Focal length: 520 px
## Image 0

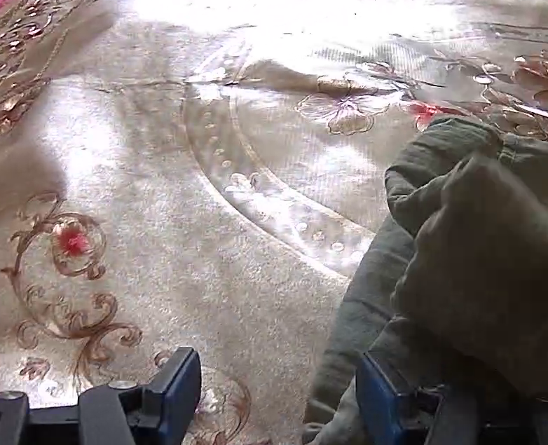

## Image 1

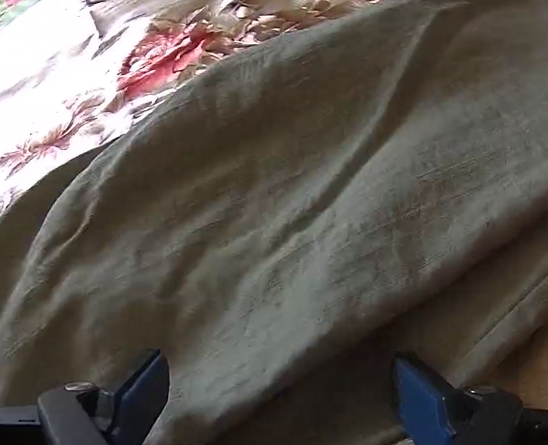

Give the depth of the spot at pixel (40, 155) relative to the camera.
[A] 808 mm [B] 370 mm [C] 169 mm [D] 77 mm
[B]
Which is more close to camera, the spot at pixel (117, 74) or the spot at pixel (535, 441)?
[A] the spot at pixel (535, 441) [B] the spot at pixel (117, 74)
[A]
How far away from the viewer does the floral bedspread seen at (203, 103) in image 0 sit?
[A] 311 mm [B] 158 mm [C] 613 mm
[A]
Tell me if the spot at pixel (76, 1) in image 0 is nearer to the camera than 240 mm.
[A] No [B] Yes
[A]
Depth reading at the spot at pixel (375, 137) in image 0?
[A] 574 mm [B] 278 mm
[B]
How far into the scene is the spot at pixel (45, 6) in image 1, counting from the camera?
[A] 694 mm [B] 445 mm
[A]
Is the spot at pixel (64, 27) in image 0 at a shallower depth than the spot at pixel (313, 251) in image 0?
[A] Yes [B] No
[B]
